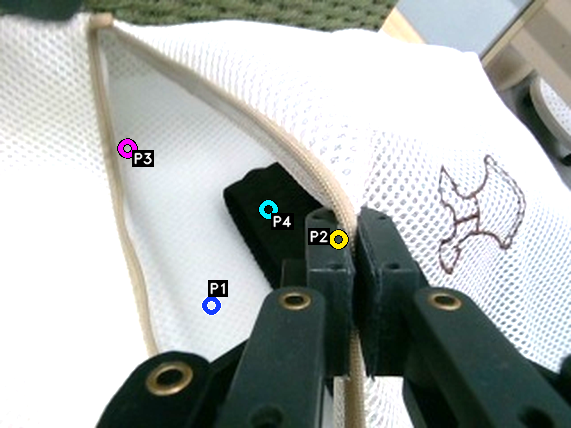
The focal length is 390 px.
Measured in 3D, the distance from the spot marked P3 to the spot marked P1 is 0.110 meters.
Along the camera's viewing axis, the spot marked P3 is 0.244 meters out.
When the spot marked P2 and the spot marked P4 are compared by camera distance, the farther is the spot marked P4.
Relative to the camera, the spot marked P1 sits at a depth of 0.212 meters.
